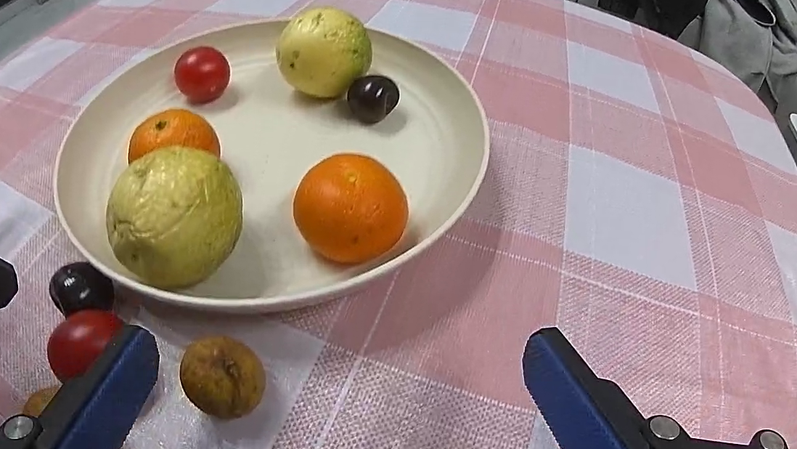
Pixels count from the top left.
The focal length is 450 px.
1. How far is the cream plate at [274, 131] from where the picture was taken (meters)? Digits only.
0.218
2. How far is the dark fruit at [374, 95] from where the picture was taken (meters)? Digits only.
0.209
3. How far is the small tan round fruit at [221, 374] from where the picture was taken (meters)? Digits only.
0.115
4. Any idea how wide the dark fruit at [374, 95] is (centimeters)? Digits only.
2.5
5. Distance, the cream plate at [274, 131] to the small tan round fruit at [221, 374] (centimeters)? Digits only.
13.3
